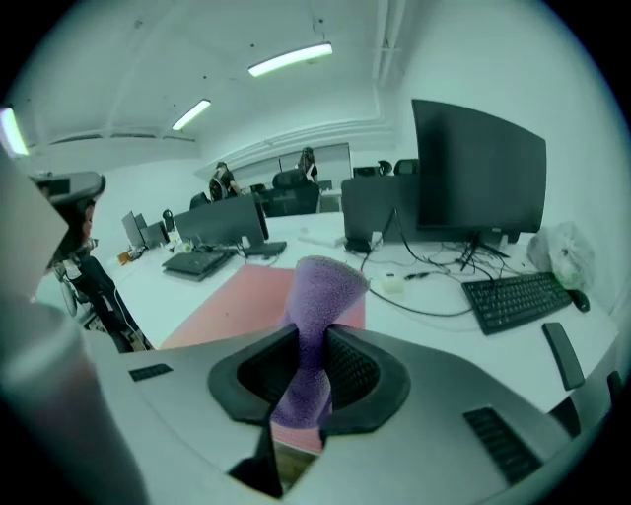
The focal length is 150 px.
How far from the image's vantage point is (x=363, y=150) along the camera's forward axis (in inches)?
110.50

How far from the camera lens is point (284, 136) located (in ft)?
8.680

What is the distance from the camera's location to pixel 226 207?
2.202 ft

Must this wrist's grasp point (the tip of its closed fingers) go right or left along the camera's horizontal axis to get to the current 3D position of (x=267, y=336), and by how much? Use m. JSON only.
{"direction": "left", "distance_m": 0.021}

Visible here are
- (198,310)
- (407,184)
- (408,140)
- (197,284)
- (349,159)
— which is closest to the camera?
(198,310)

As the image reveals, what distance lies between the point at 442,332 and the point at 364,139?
3.635m

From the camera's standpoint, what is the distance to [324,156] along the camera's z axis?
3.186 m

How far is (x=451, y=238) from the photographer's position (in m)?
0.450

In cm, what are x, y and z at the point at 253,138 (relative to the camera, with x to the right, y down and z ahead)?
(-141.3, -264.7, 293.0)

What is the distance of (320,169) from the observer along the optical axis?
334.4 centimetres

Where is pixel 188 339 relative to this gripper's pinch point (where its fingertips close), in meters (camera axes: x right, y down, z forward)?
(-0.283, 0.157, 0.148)

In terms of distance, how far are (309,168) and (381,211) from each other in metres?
2.205

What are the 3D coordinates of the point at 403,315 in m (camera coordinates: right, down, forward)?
(0.188, 0.137, 0.268)

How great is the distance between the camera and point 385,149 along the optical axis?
2649mm

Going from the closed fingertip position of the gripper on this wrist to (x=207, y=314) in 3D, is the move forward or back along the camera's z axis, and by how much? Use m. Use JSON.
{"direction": "forward", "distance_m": 0.227}

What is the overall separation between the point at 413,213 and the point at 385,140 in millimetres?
3244

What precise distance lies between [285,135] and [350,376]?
3568mm

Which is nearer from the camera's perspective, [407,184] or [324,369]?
[324,369]

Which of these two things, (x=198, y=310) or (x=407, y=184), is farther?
(x=407, y=184)

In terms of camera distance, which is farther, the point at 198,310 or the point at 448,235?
the point at 448,235

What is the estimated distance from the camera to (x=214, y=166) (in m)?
3.394

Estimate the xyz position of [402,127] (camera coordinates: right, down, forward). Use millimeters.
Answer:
(1607, -2190, 1989)

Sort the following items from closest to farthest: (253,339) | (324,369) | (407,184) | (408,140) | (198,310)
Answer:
(253,339) < (324,369) < (198,310) < (407,184) < (408,140)

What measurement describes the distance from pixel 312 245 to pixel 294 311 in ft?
1.827

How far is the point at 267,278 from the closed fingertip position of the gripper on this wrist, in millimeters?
378

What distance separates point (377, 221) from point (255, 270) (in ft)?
1.549

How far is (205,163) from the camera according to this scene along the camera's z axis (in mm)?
3567
